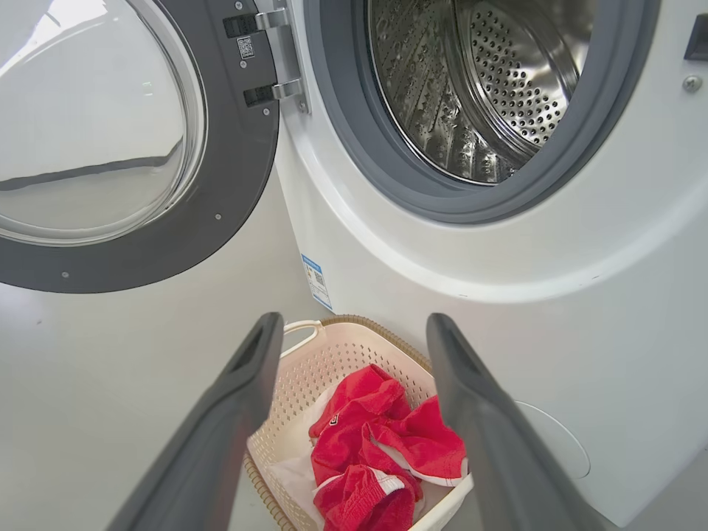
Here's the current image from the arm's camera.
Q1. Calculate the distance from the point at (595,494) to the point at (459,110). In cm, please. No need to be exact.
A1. 59 centimetres.

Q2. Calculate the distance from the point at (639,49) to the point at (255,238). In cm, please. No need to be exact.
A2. 97 centimetres.

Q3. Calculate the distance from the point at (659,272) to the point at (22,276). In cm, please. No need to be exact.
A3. 63 centimetres.

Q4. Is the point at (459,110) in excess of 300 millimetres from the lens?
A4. Yes.

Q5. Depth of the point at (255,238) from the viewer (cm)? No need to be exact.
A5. 107 centimetres.

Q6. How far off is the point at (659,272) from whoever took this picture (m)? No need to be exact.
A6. 0.23 metres.

